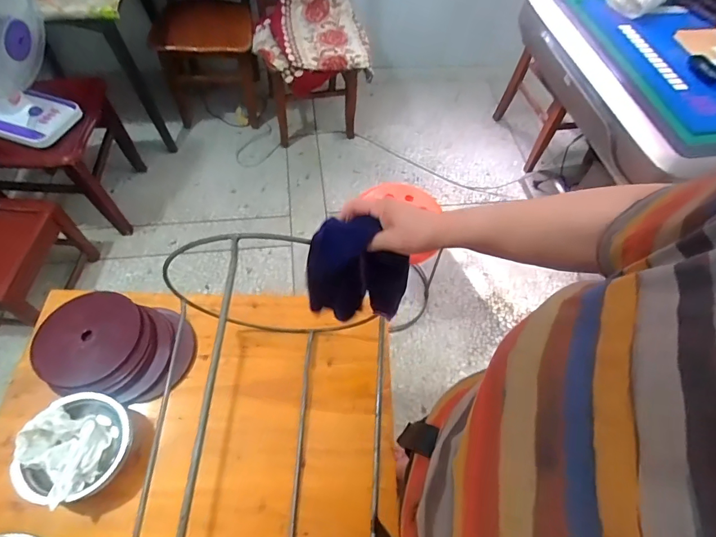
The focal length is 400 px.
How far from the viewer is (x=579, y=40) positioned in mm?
1222

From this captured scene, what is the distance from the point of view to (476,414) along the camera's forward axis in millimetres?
285

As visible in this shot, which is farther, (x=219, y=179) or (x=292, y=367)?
(x=219, y=179)

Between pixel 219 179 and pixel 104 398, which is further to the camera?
pixel 219 179

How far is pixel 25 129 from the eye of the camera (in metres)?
1.217

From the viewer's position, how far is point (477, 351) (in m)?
1.483

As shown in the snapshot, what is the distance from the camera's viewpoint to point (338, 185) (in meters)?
1.808

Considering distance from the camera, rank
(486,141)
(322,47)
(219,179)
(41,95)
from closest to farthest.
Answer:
(41,95) → (322,47) → (219,179) → (486,141)

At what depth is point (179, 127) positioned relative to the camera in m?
1.913

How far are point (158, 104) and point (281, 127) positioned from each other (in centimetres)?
54.6

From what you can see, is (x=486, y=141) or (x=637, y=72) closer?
(x=637, y=72)

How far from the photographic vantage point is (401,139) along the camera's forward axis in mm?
2018

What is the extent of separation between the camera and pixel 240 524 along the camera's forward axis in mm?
626

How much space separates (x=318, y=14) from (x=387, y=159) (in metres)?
0.668

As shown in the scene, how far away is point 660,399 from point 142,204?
1.928 m

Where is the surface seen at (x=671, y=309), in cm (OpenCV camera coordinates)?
(16.3, 2.2, 20.9)

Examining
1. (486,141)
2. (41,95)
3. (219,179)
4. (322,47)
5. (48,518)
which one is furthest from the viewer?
(486,141)

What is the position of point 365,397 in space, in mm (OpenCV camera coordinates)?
(14, 241, 749)

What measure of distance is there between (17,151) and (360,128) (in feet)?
4.464

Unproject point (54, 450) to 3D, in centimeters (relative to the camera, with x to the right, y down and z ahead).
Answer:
(-46.5, 27.8, 61.6)

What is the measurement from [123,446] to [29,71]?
1.129 metres

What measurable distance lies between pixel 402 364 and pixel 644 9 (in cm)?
136.4

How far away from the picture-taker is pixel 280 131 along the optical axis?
6.295 feet
